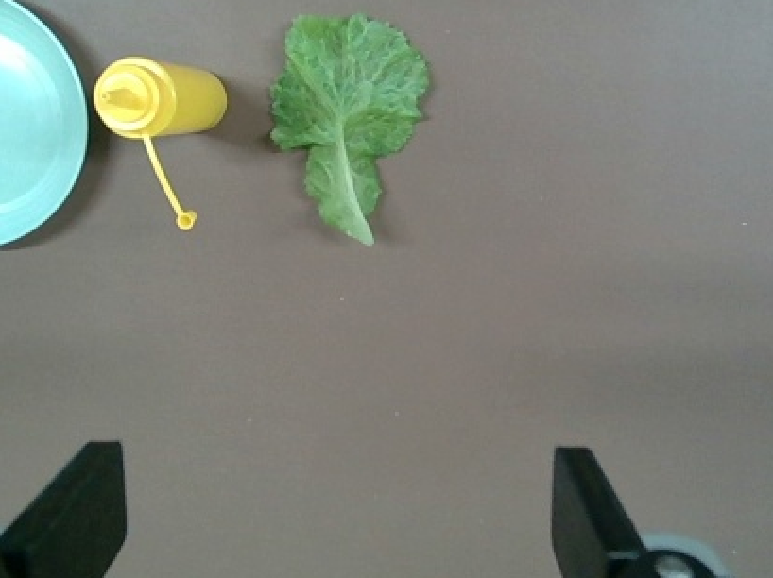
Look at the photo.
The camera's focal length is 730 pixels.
> Along the gripper's pointing direction, would the yellow bottle lie beyond a 200 millimetres advance?
(A) No (B) Yes
(B) Yes
> Distance and direction, both horizontal and vertical, from the gripper's aim to the yellow bottle?
(A) right by 126 millimetres and up by 86 millimetres (B) left by 126 millimetres and up by 86 millimetres (C) left by 126 millimetres and down by 86 millimetres (D) right by 126 millimetres and down by 86 millimetres
(B) left by 126 millimetres and up by 86 millimetres
> Along the tool's pointing axis, how far past the tip is the green lettuce leaf?
(A) 395 millimetres (B) 267 millimetres
(A) 395 millimetres
> As viewed from the wrist camera, by how much is the green lettuce leaf above or below the gripper's line?
(A) up by 102 millimetres (B) down by 102 millimetres
(A) up by 102 millimetres
